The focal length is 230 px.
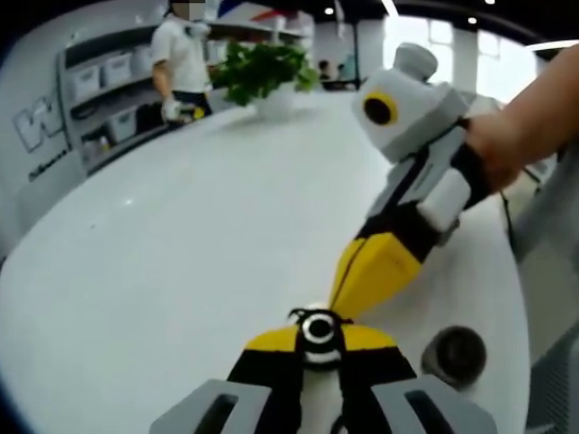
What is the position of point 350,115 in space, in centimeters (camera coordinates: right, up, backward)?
(20.0, 34.9, -69.6)

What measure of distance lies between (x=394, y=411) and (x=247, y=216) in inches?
9.38

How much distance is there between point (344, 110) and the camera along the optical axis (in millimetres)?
785

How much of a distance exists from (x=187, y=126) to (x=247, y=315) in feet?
3.622

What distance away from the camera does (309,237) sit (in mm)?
216

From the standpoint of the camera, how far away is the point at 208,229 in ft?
0.815

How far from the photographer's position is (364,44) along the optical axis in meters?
3.599

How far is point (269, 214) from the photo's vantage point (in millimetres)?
257

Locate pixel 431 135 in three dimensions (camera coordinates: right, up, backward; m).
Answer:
(0.094, 0.056, -0.123)

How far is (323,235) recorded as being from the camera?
21.6cm

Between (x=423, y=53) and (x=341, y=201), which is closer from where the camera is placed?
(x=423, y=53)

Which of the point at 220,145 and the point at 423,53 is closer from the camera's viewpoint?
the point at 423,53

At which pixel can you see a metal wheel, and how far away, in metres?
(319,332), 0.113 metres

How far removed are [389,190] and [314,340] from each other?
112mm

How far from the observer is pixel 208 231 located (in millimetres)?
246

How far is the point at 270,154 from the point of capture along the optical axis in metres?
0.423

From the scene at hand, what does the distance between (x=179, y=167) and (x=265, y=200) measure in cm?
29.1

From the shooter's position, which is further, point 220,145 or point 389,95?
point 220,145
